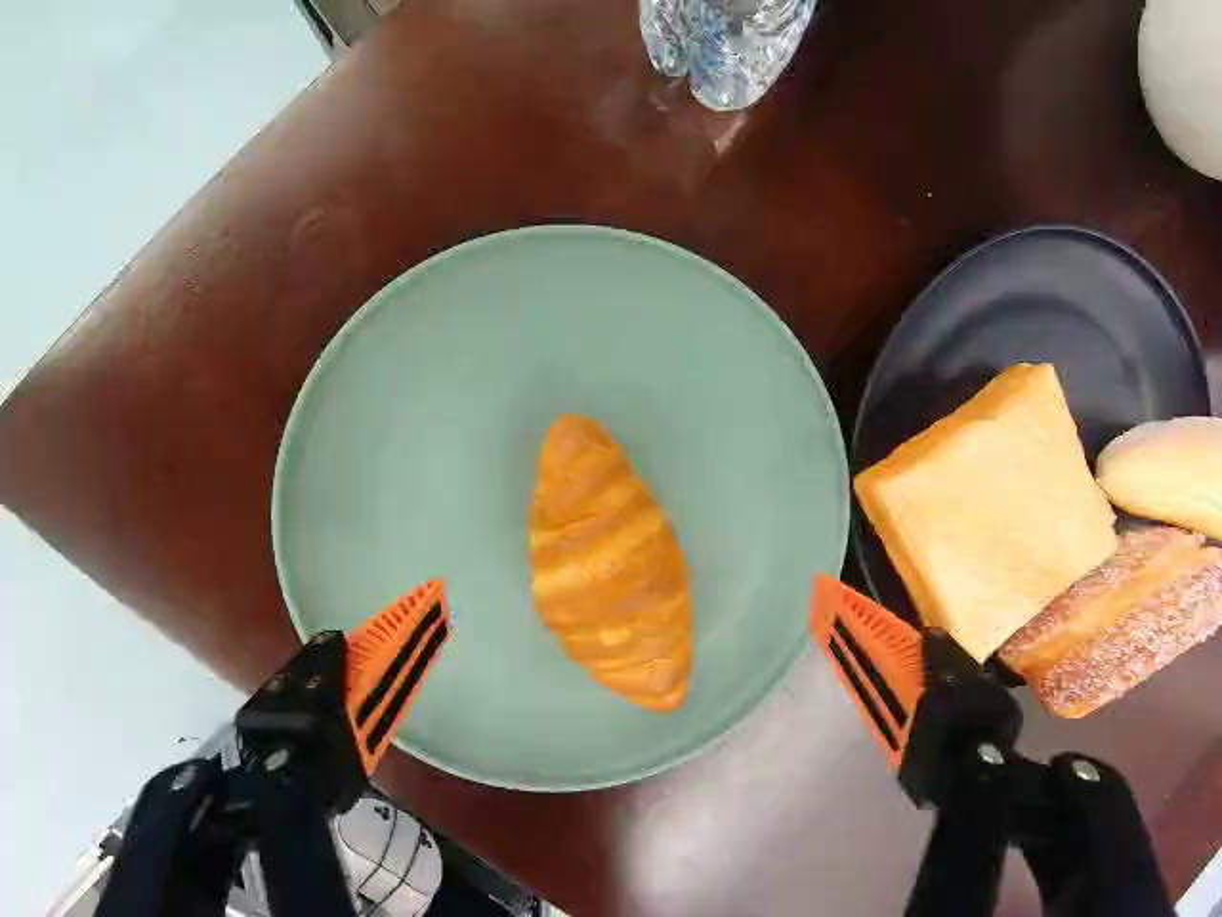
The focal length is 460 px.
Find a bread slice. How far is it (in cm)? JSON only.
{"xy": [993, 505], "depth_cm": 21.5}
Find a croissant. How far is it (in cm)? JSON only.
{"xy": [608, 564], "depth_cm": 17.8}
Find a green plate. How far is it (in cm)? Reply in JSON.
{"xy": [382, 404], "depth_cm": 18.9}
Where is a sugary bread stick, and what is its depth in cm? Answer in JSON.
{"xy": [1127, 621], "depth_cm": 21.5}
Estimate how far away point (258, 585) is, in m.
0.197
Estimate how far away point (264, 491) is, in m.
0.194
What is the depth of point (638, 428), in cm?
21.4
